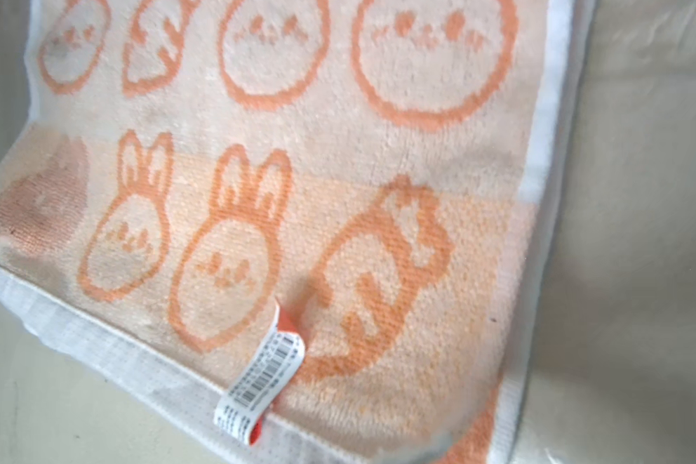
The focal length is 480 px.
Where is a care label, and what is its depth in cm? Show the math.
Position in the image: (280, 356)
Edges: (231, 435), (292, 325)
Size in the image = sqrt((292 - 231)^2 + (435 - 325)^2) = 126 px
Actual size: about 4.0 cm
Depth = focal length * actual size / size in the image = 480 * 4.0 / 126 = 15.2 cm
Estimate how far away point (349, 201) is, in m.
0.14
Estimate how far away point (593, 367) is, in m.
0.12
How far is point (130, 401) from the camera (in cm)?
21.3
